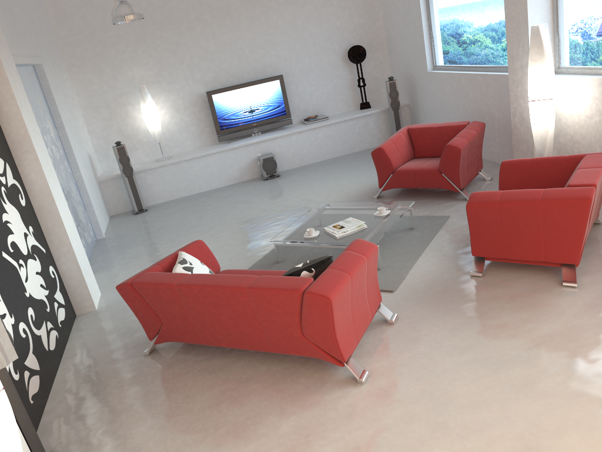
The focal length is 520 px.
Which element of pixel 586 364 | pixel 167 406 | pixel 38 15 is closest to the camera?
pixel 586 364

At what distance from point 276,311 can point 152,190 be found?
5964 millimetres

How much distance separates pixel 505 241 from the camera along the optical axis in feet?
13.9

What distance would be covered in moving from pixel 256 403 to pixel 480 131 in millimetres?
4481

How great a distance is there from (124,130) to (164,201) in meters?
1.40

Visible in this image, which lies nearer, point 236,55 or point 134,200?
point 134,200

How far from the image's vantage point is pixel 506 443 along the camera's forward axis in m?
2.71

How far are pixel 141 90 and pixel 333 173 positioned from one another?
11.2 ft

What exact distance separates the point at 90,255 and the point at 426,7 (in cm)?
615

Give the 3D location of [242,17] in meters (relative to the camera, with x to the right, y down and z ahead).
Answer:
(-0.99, -3.53, 8.85)

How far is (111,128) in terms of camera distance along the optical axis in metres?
8.85

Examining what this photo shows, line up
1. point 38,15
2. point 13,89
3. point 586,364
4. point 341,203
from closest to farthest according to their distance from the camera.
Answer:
point 586,364 < point 13,89 < point 341,203 < point 38,15

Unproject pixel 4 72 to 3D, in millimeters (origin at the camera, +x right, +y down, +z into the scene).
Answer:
(-2546, -1322, 4485)

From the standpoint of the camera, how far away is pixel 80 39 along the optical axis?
8352 mm

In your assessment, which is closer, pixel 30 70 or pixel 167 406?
pixel 167 406

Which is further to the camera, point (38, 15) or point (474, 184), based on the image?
point (38, 15)

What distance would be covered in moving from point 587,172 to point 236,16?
659 centimetres

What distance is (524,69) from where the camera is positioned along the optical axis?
580cm

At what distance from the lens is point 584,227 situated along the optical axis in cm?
381

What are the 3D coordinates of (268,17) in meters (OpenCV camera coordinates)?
(-0.55, -3.58, 8.95)

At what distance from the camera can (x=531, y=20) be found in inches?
218

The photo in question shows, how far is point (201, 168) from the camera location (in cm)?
882

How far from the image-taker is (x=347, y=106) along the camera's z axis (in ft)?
32.0
